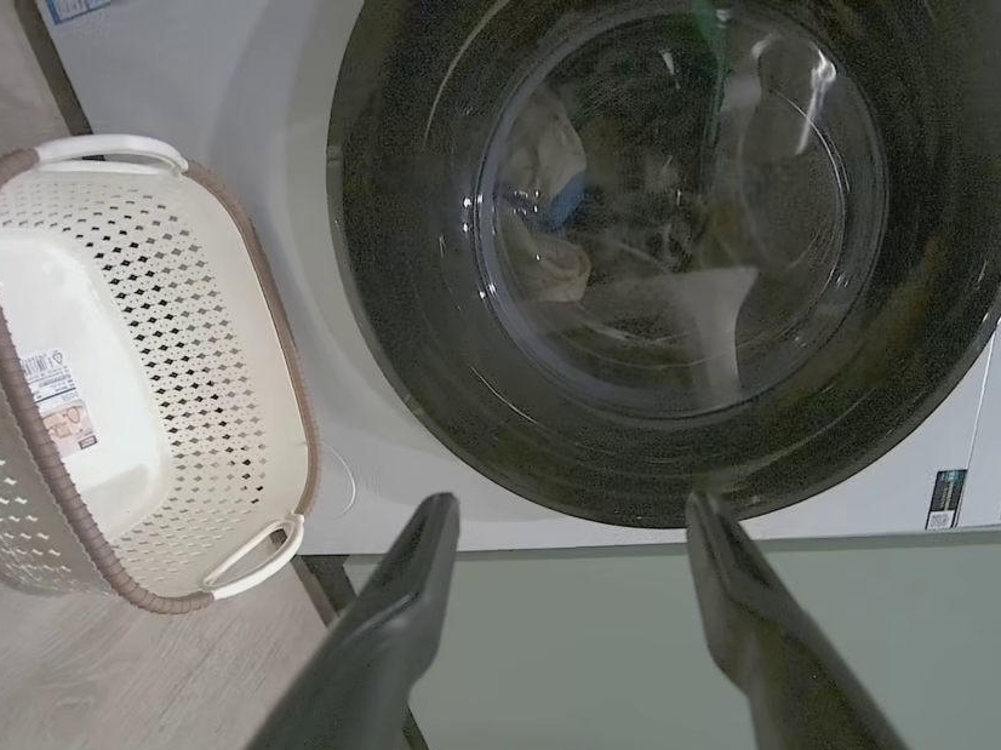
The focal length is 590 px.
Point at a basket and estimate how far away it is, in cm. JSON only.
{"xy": [72, 313], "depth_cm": 45.2}
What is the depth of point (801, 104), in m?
0.409
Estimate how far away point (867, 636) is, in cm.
60.0
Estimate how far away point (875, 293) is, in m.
0.436
